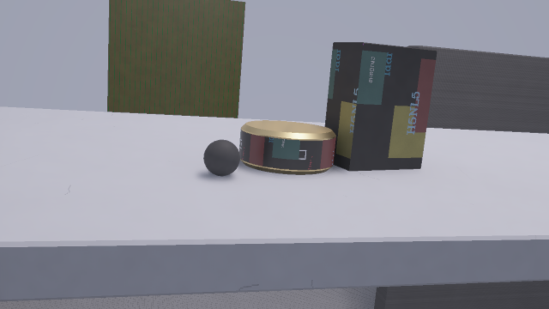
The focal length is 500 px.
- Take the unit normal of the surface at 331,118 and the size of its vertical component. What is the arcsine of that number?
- 0 deg
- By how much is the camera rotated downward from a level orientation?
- 11 deg
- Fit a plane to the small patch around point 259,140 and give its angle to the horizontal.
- 90 deg
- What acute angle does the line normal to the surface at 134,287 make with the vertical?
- 90 deg
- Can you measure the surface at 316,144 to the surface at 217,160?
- 8.6 centimetres
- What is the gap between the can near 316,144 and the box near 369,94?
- 0.5 centimetres
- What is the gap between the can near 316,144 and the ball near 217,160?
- 2.3 centimetres
